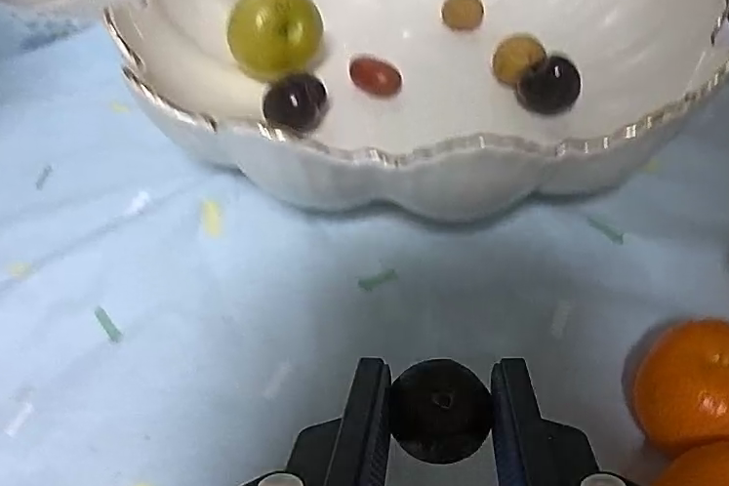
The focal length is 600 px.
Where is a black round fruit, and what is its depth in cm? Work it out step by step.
Pixel: (438, 403)
Endpoints: (440, 359), (440, 464)
Size in the image = 464 - 359 = 105 px
Real size ≈ 2.2 cm
Distance = focal length * real size / size in the image = 600 * 2.2 / 105 = 12.6 cm
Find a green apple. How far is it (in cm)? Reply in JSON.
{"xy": [276, 24], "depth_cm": 26.1}
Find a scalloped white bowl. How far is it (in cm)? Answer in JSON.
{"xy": [449, 147], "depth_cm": 15.8}
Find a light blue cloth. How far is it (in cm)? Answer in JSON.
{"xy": [69, 324], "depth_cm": 19.0}
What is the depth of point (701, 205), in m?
0.241
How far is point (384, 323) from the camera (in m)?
0.200
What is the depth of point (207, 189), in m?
0.239
